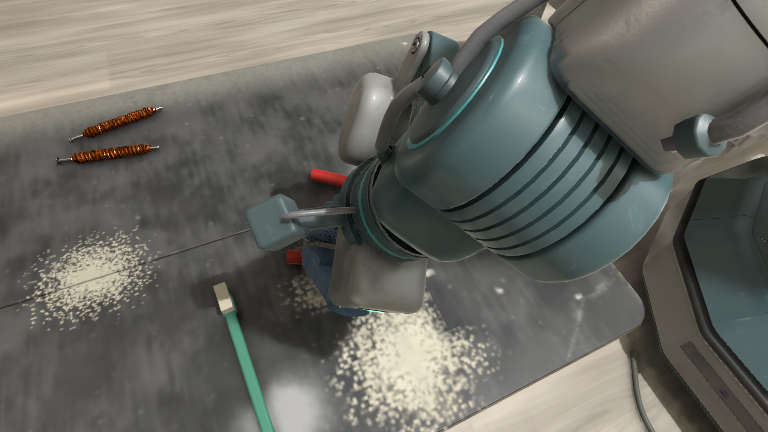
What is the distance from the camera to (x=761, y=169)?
26.10 inches

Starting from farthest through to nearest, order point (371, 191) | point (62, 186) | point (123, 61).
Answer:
point (123, 61) > point (62, 186) > point (371, 191)

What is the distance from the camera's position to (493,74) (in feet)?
0.424

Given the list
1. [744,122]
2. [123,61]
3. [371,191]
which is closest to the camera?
[744,122]

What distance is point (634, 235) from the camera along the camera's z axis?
140 millimetres

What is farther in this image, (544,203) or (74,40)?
(74,40)

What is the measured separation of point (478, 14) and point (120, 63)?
2.967ft

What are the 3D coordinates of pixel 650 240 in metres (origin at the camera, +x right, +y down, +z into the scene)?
(0.491, 0.045, 0.794)

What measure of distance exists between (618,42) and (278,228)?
17.2 centimetres

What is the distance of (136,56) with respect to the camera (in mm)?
990

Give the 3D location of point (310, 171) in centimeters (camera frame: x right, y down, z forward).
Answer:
(-7.8, -4.7, 46.0)

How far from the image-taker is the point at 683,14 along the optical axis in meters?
0.101

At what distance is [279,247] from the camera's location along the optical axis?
0.242 m

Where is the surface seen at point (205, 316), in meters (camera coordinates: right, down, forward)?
(-0.151, 0.085, 0.364)

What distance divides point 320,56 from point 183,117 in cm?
19.2

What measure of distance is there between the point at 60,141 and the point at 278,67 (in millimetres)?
255

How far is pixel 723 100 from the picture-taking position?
0.353ft

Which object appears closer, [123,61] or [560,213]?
[560,213]

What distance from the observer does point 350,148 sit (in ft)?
0.890

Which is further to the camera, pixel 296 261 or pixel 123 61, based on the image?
pixel 123 61

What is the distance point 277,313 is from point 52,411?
172 millimetres

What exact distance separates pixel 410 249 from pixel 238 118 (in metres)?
0.351

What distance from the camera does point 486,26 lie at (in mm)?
141
